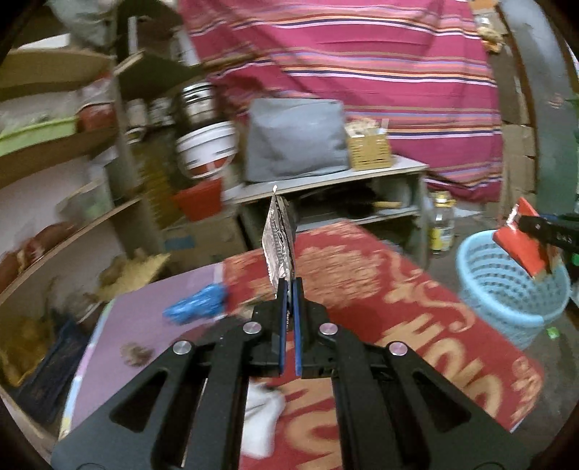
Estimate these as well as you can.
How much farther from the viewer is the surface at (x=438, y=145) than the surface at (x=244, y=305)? 67.4 centimeters
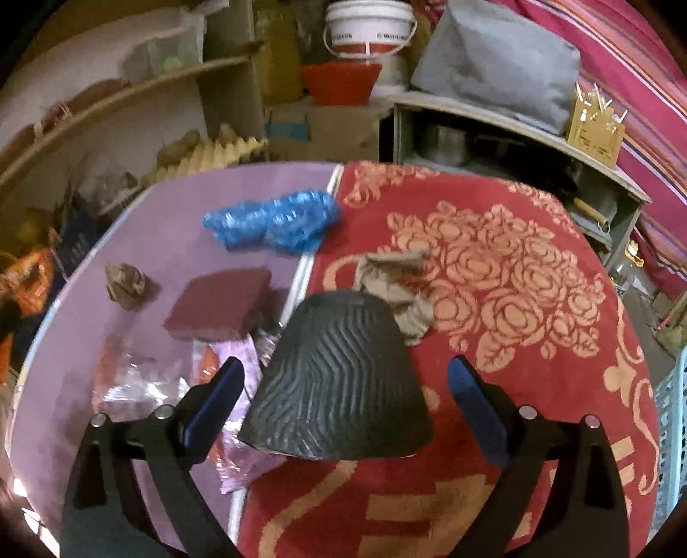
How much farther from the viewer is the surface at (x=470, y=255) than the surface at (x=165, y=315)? 3.5 centimeters
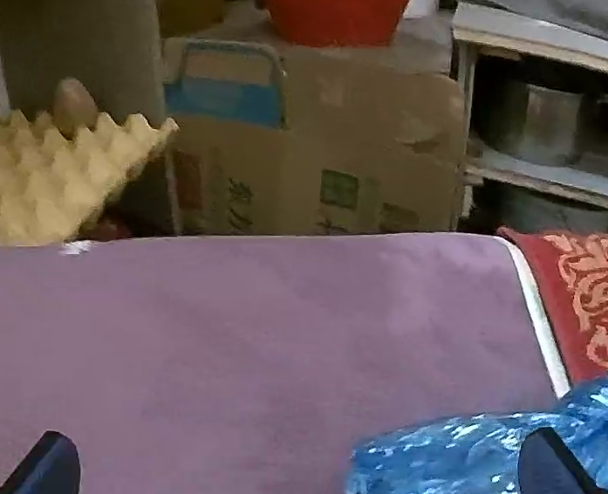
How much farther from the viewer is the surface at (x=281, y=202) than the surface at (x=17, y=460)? 46.8 centimeters
